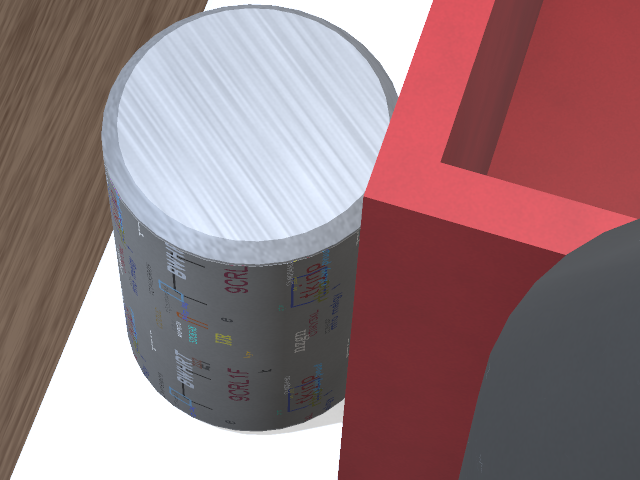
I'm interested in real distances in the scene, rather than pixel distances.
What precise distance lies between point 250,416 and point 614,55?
0.553ft

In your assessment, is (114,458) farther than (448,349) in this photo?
Yes

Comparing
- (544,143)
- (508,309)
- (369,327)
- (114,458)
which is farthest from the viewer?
(544,143)

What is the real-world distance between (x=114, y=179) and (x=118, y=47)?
1288 mm

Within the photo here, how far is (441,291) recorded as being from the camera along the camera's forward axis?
0.43 m

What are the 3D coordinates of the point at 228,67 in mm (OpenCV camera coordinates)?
(-22, -42, 495)

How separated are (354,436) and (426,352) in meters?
0.06

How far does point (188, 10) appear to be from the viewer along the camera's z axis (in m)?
1.77

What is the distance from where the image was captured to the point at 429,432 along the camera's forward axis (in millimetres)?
500

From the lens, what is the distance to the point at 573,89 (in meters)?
0.62

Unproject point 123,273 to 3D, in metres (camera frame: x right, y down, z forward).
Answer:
(-0.051, 0.009, 0.526)

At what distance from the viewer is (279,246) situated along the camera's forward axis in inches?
18.62

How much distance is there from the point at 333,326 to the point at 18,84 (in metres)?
1.25

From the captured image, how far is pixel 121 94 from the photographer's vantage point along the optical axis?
0.49m

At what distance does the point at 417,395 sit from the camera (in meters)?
0.48

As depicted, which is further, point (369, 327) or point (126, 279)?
point (126, 279)

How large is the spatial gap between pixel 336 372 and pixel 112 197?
0.09 m

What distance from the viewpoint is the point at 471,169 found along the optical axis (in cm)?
52.1

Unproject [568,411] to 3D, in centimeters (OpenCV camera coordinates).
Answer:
(3.7, 2.5, 29.7)

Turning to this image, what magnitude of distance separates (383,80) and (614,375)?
21.7cm

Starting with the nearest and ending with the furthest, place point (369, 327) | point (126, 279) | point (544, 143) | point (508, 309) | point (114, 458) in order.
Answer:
point (508, 309) → point (369, 327) → point (126, 279) → point (114, 458) → point (544, 143)

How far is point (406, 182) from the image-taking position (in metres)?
0.41
